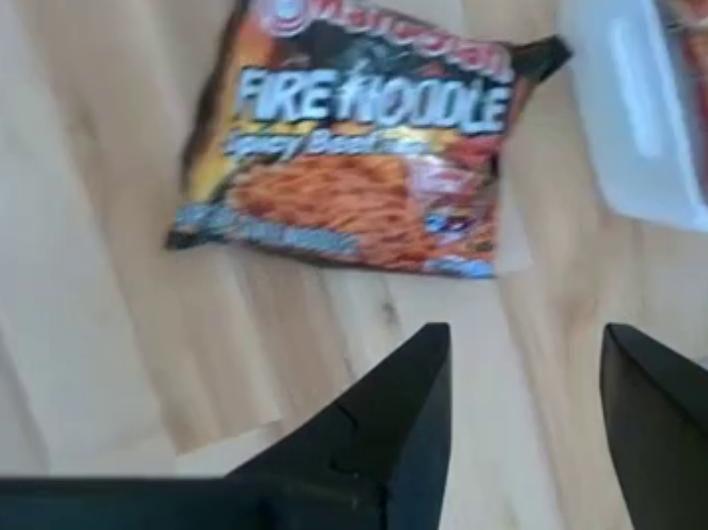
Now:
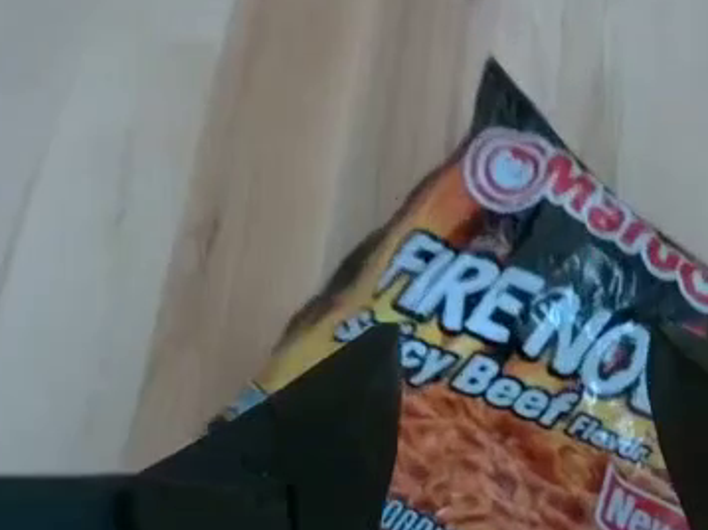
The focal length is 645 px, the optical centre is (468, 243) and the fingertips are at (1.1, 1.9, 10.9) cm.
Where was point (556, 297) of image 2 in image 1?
[347, 78]
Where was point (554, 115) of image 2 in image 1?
out of view
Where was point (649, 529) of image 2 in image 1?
[443, 184]
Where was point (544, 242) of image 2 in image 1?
[326, 46]
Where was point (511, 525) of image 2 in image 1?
[370, 214]
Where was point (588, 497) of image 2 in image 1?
[405, 182]
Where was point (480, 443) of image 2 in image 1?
[337, 177]
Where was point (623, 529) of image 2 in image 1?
[430, 190]
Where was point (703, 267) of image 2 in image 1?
[426, 27]
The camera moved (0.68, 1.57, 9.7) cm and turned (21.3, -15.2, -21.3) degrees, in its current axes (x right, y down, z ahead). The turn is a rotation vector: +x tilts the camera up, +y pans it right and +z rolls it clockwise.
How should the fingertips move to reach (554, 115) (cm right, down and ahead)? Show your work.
Same point in image 1: out of view, so can't triangulate
Depth by eye ≈ 21.2 cm
Right of the camera = (x - centre x) · depth / focal length = (554 - 468) · 21.2 / 645 = 2.8 cm
Down from the camera = (y - centre y) · depth / focal length = (115 - 243) · 21.2 / 645 = -4.2 cm
From the fingertips = (right, down, depth) - fingertips = (2.8, -4.2, 21.2) - (1.1, 1.9, 10.9) = (1.7, -6.1, 10.3) cm
Between the fingers? no
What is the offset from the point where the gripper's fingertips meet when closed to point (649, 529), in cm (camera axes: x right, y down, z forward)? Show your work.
Same point in image 1: (443, 184)
Lens distortion: small
Corrected for the turn = (443, 184) rotated by (-21.3, 15.2, 21.3) degrees = (595, 454)
Disparity in y = 454 - 529 = -75 px
Pixels from centre = 454 - 243 = 211 px
Depth = (focal length · move down - pixels from centre · move ahead) / disparity = (645 · 1.57 - 211 · 9.7) / (-75) = (1012.65 - 2046.7) / (-75) = -1034.05 / (-75) = 13.8 cm
Right of the camera = (x - centre x) · depth / focal length = (649 - 468) · 13.8 / 645 = 3.9 cm
Down from the camera = (y - centre y) · depth / focal length = (529 - 243) · 13.8 / 645 = 6.1 cm
From the fingertips = (right, down, depth) - fingertips = (3.9, 6.1, 13.8) - (1.1, 1.9, 10.9) = (2.8, 4.2, 2.9) cm
Between the fingers? no
